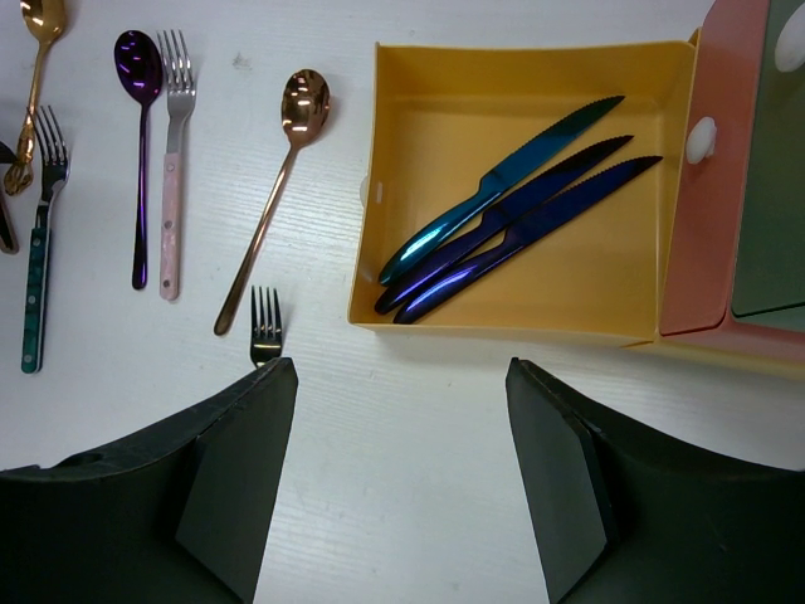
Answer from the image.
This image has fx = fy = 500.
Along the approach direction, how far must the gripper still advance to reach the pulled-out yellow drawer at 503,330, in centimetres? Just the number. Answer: 11.4
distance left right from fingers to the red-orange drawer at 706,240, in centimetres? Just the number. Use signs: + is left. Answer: -13.7
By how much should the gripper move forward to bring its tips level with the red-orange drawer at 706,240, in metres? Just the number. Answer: 0.083
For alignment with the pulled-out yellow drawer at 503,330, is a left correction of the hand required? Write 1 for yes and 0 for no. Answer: 0
